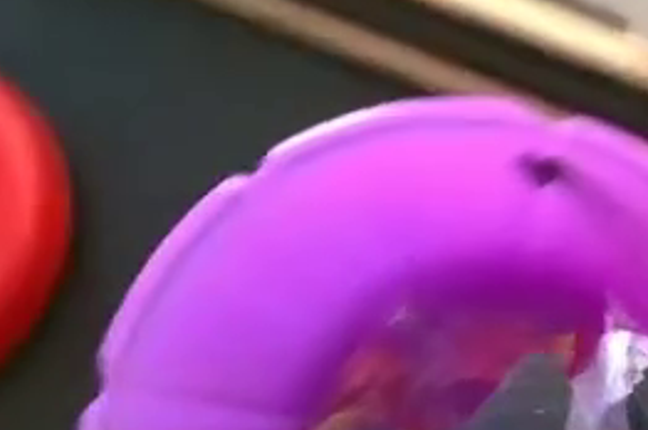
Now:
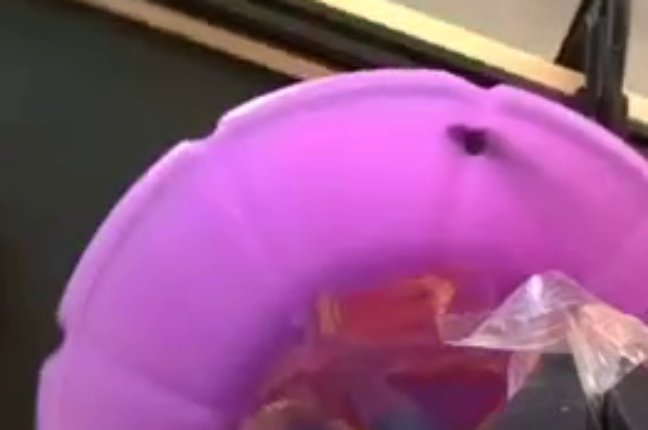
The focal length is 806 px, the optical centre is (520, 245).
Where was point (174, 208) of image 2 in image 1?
[223, 244]
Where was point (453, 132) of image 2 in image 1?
[524, 160]
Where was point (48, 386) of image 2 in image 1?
[86, 427]
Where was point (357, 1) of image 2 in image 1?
out of view
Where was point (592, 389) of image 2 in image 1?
on the gripper
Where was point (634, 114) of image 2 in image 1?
out of view
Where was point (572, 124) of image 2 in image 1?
out of view
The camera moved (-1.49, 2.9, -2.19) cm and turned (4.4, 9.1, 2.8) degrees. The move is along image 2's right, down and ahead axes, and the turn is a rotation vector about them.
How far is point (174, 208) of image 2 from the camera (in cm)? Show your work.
Same point in image 1: (223, 244)
Lens distortion: small
Corrected for the turn = (223, 244) rotated by (-4.4, -9.1, -2.8) degrees = (68, 327)
Disparity in y = 327 - 208 = 119 px
Pixels from centre = 327 - 245 = 82 px
Depth = (focal length * move down - pixels from centre * move ahead) / disparity = (806 * 2.9 - 82 * (-2.19)) / 119 = (2337.4 - (-179.58)) / 119 = 2516.98 / 119 = 21.2 cm
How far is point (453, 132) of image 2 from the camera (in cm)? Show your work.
Same point in image 1: (524, 160)
Lens distortion: small
Corrected for the turn = (524, 160) rotated by (-4.4, -9.1, -2.8) degrees = (393, 225)
Disparity in y = 225 - 132 = 93 px
Pixels from centre = 225 - 245 = -20 px
Depth = (focal length * move down - pixels from centre * move ahead) / disparity = (806 * 2.9 - (-20) * (-2.19)) / 93 = (2337.4 - 43.8) / 93 = 2293.6 / 93 = 24.7 cm
